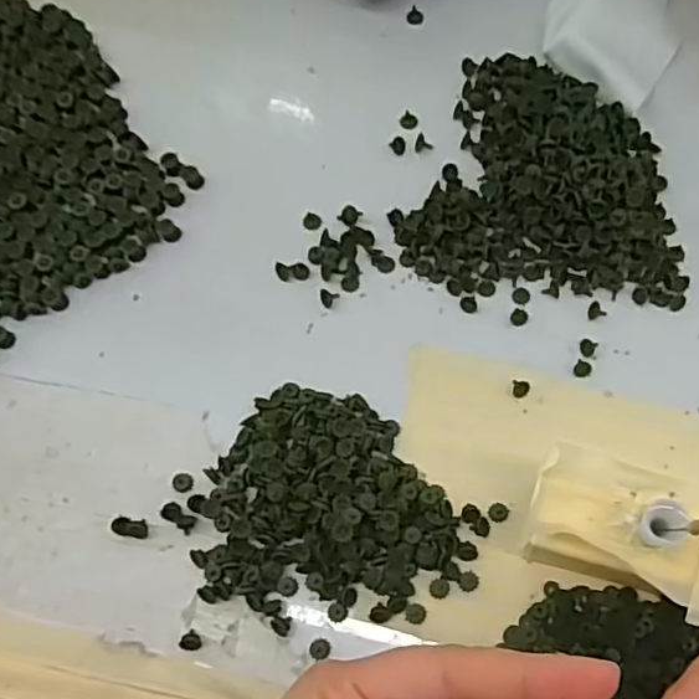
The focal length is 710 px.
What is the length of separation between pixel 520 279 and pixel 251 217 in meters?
0.112

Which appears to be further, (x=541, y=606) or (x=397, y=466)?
(x=397, y=466)

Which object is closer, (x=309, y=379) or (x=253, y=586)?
(x=253, y=586)

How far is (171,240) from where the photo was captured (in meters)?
0.322

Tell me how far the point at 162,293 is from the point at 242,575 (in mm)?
120

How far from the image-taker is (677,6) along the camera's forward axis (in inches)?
12.99

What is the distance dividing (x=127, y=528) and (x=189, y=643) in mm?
48

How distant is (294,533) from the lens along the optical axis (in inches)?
10.13

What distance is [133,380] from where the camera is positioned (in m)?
0.302

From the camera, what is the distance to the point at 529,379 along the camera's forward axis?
0.889 feet

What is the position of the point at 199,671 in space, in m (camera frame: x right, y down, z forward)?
(-0.051, 0.113, 0.247)

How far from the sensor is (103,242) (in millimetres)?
320

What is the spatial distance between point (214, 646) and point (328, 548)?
0.172ft

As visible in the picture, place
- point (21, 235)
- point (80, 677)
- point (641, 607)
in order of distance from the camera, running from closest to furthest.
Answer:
1. point (641, 607)
2. point (80, 677)
3. point (21, 235)

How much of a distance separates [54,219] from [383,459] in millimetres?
165

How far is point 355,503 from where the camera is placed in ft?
0.829

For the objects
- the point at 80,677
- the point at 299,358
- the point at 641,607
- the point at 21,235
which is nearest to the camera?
the point at 641,607

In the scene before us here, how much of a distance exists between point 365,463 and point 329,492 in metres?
0.017

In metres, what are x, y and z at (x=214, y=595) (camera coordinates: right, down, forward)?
(-0.047, 0.089, 0.257)

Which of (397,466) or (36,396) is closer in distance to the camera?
(397,466)

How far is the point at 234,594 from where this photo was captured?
255 mm

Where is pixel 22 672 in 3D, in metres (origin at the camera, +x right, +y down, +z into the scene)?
(-0.108, 0.111, 0.254)

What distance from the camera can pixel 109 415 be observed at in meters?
0.296
